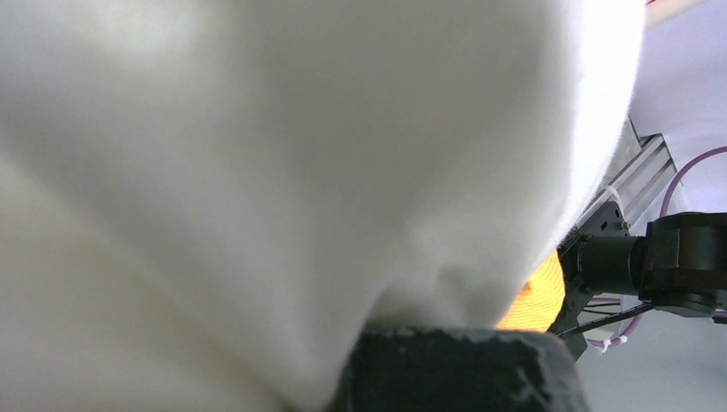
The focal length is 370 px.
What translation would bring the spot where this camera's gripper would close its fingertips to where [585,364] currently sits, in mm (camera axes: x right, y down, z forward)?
(262, 161, 271)

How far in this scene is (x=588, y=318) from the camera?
429mm

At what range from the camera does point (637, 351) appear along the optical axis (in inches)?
18.82

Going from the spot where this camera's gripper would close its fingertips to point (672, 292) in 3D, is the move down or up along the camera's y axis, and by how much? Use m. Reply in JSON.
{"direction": "down", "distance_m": 0.058}

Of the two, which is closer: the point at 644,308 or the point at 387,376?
the point at 387,376

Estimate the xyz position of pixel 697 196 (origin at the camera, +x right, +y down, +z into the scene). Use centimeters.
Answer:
(51.9, -1.8, 56.7)

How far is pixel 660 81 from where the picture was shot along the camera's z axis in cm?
52.8

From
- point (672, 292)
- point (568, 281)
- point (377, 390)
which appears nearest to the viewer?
point (377, 390)

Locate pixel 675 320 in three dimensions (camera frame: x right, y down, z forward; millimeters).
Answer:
(458, 164, 536)

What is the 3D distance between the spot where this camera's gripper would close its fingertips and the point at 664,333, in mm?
591

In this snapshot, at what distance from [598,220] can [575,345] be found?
15.4 centimetres

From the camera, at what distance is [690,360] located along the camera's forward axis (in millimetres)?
545

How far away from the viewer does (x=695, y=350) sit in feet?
1.82

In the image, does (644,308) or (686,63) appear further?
(686,63)

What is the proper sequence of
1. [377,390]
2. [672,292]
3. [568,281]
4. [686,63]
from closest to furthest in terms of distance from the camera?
1. [377,390]
2. [672,292]
3. [568,281]
4. [686,63]

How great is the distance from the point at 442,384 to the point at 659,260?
40.8cm

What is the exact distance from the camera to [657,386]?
0.49 metres

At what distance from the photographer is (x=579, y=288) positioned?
1.348ft

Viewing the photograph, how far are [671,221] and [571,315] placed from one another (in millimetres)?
137

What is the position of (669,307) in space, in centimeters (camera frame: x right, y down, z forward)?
(27.9, 9.0, 33.1)

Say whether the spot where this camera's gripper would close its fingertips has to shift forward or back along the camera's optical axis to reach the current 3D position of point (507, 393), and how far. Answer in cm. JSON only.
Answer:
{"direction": "back", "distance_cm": 11.9}

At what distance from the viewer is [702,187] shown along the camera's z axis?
55.4 centimetres

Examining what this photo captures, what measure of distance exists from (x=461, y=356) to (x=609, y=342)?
51.4cm

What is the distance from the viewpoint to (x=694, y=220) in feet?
1.07

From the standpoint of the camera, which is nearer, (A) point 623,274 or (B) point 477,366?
(B) point 477,366

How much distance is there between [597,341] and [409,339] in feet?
1.66

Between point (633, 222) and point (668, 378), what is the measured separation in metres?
0.22
